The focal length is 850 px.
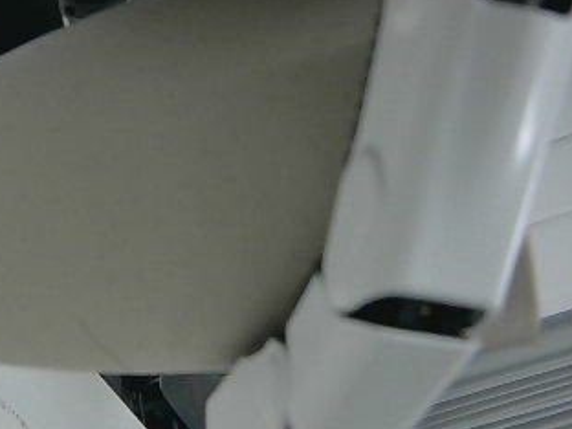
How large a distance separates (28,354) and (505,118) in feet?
0.27

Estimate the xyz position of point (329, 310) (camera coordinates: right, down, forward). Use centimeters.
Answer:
(0.5, 1.1, 10.1)

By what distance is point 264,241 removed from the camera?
114 millimetres

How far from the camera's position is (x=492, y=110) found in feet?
0.27

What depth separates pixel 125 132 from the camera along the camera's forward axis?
0.370 feet

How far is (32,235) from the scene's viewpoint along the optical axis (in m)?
0.12

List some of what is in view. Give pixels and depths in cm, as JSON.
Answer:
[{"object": "beige cup", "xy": [121, 191], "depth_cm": 11.5}]

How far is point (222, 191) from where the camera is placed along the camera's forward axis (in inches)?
4.39

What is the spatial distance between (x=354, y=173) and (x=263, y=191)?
0.77 inches

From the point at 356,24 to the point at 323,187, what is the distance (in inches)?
0.84

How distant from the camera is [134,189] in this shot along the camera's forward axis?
115 millimetres

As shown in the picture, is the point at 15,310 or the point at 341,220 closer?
the point at 341,220

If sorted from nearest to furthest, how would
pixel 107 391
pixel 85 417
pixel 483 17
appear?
pixel 483 17 → pixel 85 417 → pixel 107 391

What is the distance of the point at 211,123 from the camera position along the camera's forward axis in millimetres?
109

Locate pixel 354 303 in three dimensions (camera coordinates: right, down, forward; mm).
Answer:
(7, 10, 96)

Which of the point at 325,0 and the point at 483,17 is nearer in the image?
the point at 483,17

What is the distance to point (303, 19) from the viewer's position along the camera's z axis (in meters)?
0.10

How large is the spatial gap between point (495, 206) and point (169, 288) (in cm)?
4.9
